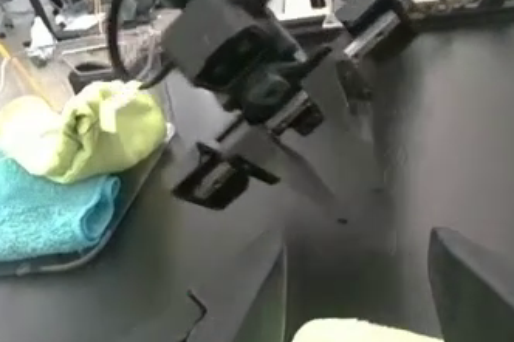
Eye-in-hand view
If the robot picked up the green towel at pixel (87, 141), which way would it have to carry it in the image to reach the turquoise towel at pixel (36, 217), down or up? down
Would the turquoise towel at pixel (36, 217) need to be nudged right or left to be horizontally centred in the image? right
Is the green towel at pixel (87, 141) too wide to fit in a gripper that opens to 0.09 m? No
